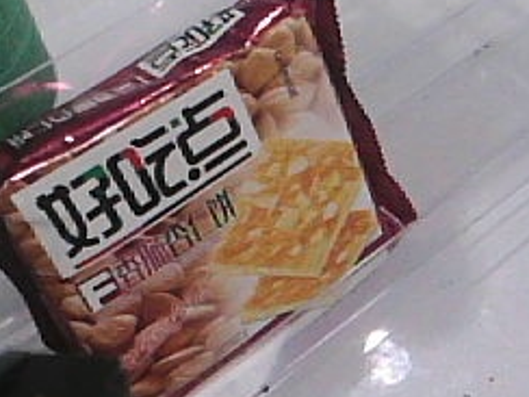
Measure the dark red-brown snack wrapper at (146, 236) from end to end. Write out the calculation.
True span ≈ 13.5 cm
Opposite edges: (30, 309), (358, 106)
Span in pixels = √((358 - 30)² + (309 - 106)²) = 386 px
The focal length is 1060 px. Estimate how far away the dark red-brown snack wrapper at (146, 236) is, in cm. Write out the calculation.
Depth = focal length · true span / span in pixels = 1060 · 13.5 / 386 = 37.1 cm
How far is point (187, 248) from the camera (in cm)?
36.4
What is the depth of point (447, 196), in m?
0.47
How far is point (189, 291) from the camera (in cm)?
37.2
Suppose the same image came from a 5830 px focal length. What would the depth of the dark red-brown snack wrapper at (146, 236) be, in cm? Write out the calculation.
Depth = focal length · true span / span in pixels = 5830 · 13.5 / 386 = 203.9 cm
